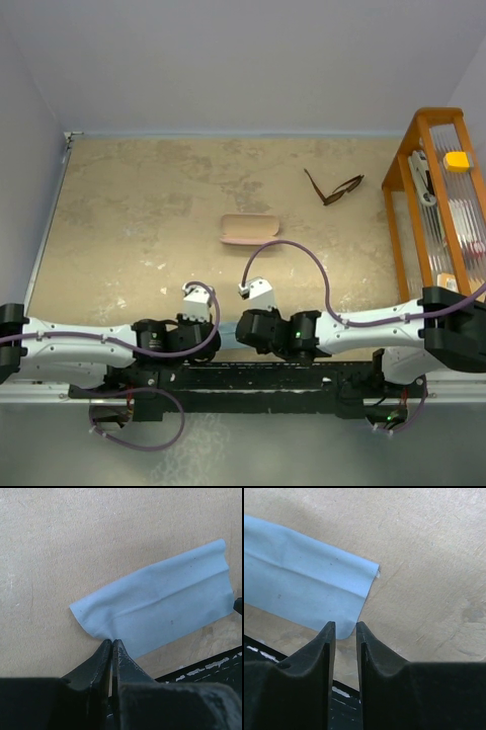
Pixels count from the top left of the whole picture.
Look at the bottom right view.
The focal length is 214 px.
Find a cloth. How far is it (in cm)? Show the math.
Position in the image: (285, 579)
Edges: (262, 609), (291, 529)
Size in pixels = √((291 - 262)² + (609 - 529)²) = 85 px
Actual size ≈ 6.8 cm
Depth = focal length · actual size / size in pixels = 214 · 6.8 / 85 = 17.1 cm
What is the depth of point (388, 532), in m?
0.154
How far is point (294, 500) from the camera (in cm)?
15.3
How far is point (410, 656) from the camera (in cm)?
17.5
